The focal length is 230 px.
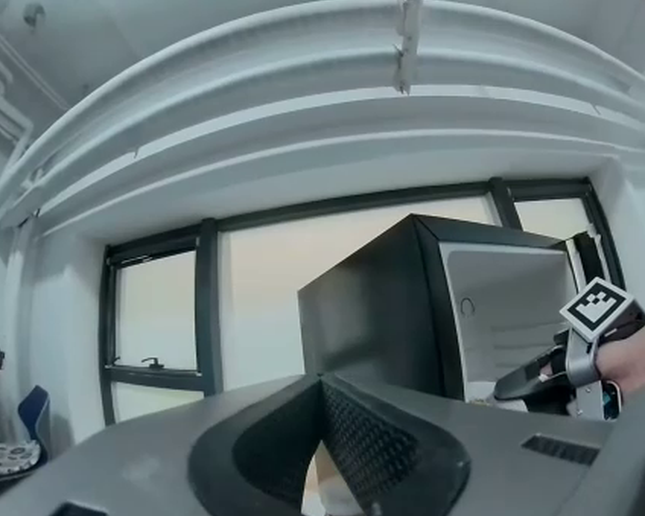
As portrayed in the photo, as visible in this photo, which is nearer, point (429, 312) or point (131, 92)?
point (429, 312)

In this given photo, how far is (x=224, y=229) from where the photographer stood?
123.0 cm

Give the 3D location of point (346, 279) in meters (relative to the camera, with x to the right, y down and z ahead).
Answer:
(0.027, 0.024, 0.260)

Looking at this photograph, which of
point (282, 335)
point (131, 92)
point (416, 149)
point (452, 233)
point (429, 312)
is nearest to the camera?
point (429, 312)

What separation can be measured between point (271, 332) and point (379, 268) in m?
1.00

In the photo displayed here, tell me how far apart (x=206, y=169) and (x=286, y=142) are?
41.6 cm

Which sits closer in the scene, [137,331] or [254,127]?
[254,127]

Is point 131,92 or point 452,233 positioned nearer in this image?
point 452,233

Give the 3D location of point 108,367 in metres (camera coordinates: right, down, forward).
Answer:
(-1.386, 0.710, 1.067)

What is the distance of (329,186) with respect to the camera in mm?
1078

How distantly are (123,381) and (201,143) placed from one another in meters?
1.47

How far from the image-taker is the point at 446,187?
1147 mm

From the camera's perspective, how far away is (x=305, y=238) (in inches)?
46.80

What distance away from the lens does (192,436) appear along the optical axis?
0.05 meters

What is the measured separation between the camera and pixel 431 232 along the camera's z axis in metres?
0.16

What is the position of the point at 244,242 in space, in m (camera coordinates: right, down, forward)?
(-0.429, -0.085, 1.219)

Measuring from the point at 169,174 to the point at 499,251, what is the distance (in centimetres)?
132.1

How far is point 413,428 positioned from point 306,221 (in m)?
1.18

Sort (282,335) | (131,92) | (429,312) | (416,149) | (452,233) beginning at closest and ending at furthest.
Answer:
(429,312) < (452,233) < (131,92) < (416,149) < (282,335)

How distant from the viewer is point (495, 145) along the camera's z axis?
2.903ft

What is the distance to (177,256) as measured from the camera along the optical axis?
122.2 centimetres

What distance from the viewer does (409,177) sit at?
106.8 cm

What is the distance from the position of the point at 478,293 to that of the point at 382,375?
1.307ft
